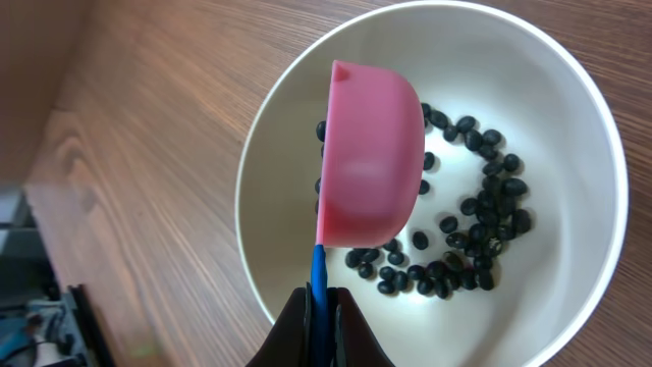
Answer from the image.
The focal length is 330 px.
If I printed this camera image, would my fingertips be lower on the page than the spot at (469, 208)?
yes

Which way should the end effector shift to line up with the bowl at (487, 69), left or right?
right

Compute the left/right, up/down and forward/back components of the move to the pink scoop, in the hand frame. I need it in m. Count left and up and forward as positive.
[-0.014, +0.035, +0.018]

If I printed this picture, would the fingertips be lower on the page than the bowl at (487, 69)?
yes

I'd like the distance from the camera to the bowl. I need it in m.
0.156

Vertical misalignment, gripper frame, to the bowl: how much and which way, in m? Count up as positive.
+0.055

